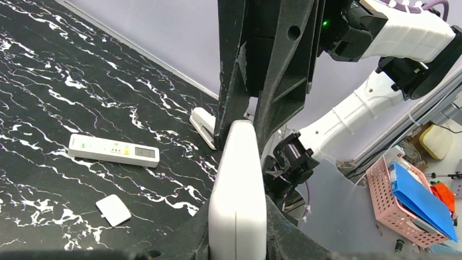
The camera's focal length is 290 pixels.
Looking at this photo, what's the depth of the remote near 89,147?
Around 48.1 cm.
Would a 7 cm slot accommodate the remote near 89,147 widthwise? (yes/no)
Yes.
